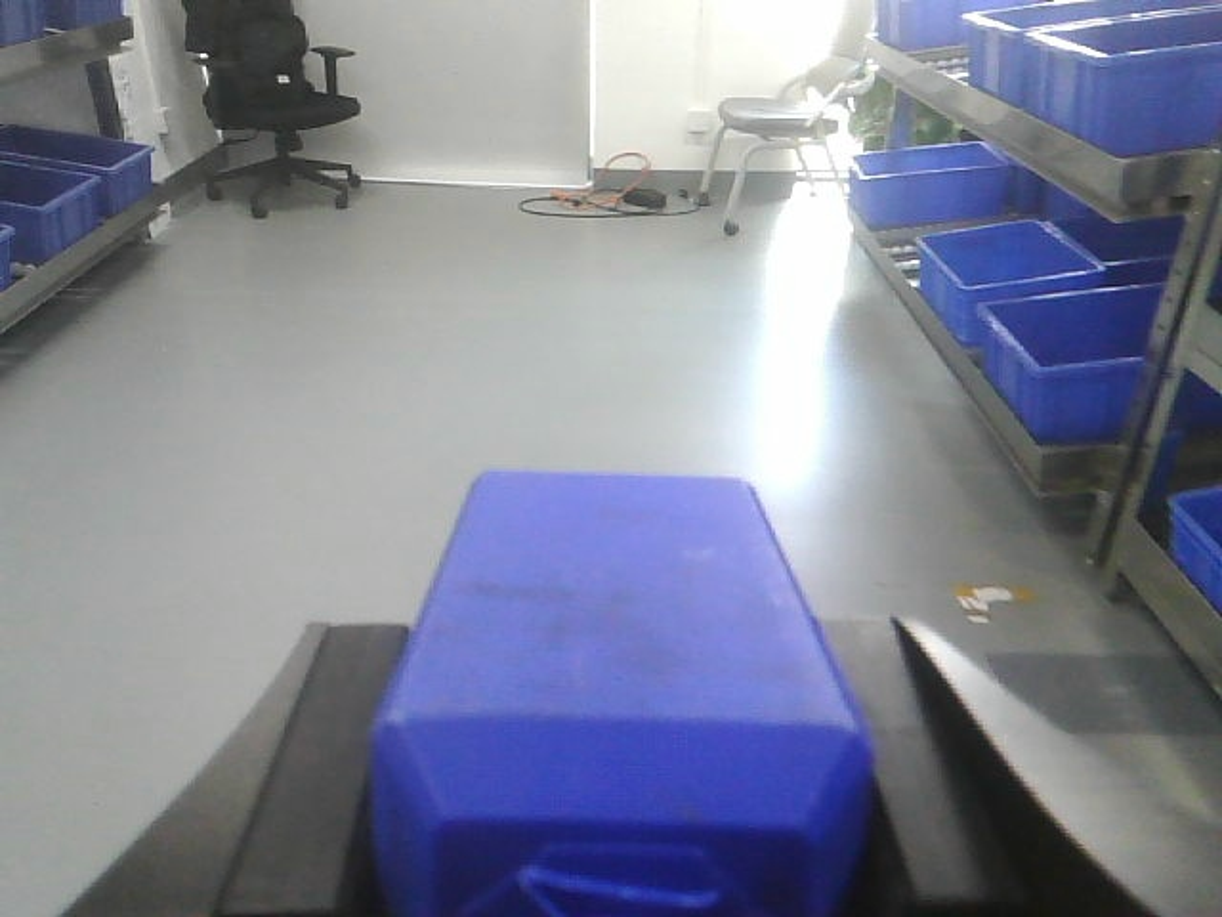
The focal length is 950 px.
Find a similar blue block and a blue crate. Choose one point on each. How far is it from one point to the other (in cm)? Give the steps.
Similar blue block: pixel (621, 730), depth ~ 7.5 cm
Blue crate: pixel (1016, 258), depth ~ 242.2 cm
Gap in the image plane ~ 111.7 cm
Depth gap = 242.2 - 7.5 = 234.7 cm
Straight-line distance = sqrt(gap in the image plane**2 + depth gap**2) = sqrt(111.7**2 + 234.7**2) = 259.9 cm
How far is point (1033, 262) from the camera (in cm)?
238.1
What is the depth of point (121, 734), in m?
1.404
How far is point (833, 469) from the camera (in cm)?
208.2
